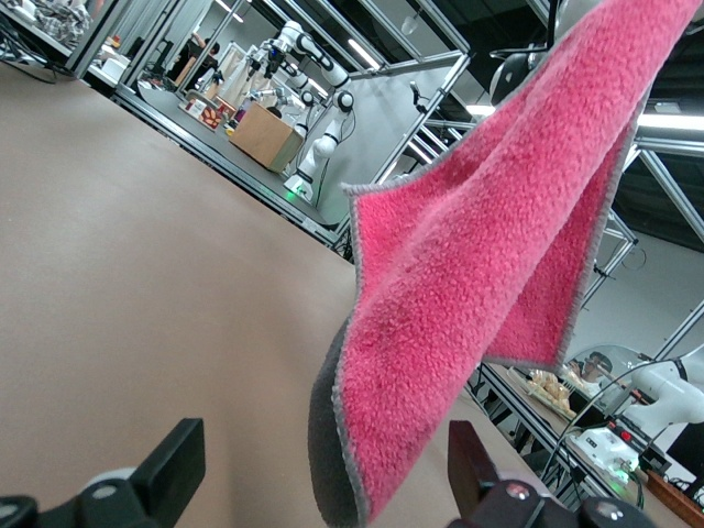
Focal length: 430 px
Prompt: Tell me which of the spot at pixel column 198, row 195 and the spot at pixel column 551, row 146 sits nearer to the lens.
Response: the spot at pixel column 551, row 146

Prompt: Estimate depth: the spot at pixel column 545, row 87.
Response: ~14.0 cm

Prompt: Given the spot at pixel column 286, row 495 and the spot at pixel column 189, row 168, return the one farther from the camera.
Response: the spot at pixel column 189, row 168

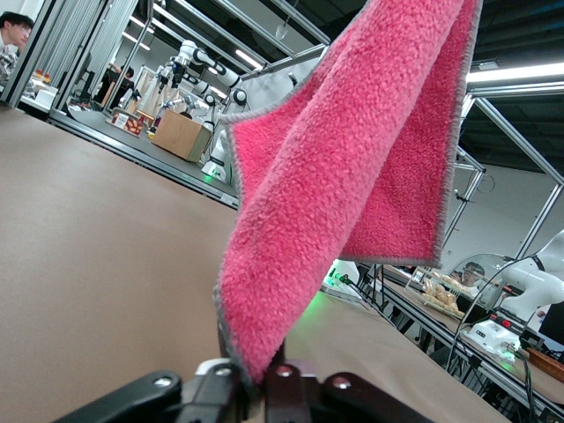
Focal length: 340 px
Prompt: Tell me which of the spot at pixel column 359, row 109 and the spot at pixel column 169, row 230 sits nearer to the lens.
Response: the spot at pixel column 359, row 109

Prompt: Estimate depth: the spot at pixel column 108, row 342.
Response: ~30.7 cm

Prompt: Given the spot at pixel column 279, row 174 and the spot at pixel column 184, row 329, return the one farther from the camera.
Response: the spot at pixel column 184, row 329

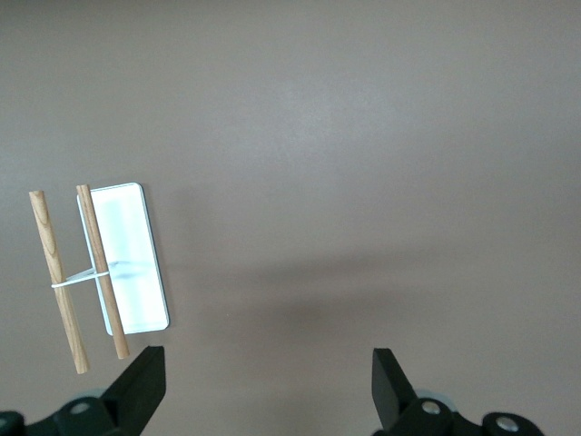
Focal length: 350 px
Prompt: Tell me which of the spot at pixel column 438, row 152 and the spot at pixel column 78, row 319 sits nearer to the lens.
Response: the spot at pixel column 438, row 152

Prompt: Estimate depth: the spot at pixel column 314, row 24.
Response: ~49.3 cm

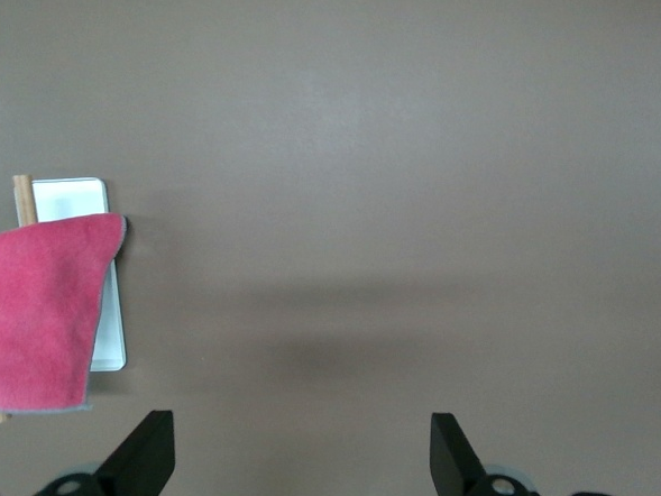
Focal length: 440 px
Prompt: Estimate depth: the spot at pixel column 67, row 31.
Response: ~49.0 cm

